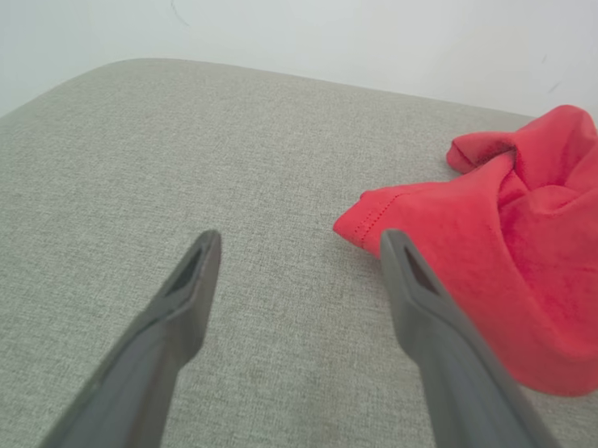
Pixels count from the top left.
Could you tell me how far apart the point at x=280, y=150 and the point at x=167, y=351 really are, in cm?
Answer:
Roughly 23.0 centimeters.
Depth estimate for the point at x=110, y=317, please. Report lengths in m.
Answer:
Roughly 0.182 meters.
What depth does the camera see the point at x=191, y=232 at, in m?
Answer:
Roughly 0.222 meters.
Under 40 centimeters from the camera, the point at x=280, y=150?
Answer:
Yep.
